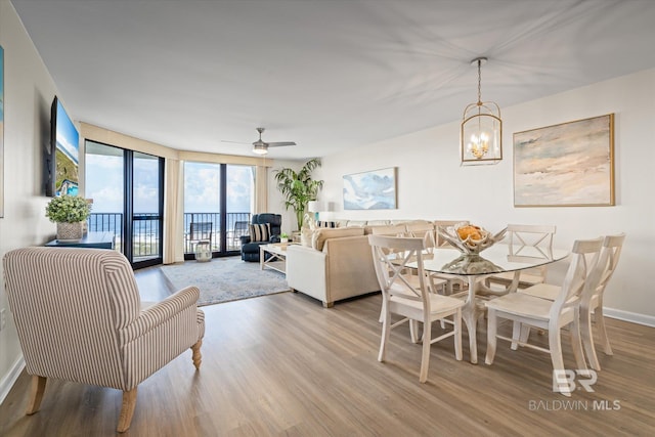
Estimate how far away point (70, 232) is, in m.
2.68
